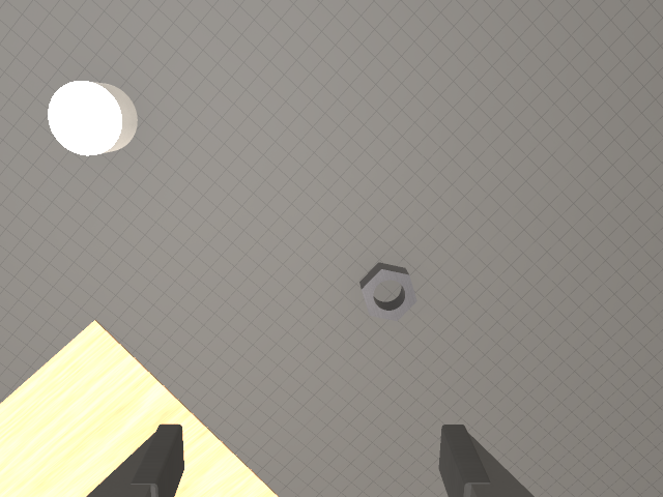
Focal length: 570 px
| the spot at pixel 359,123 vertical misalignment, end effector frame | up by 9.6 centimeters |
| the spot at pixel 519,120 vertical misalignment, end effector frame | up by 9.8 centimeters |
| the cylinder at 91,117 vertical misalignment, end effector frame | up by 10.0 centimeters |
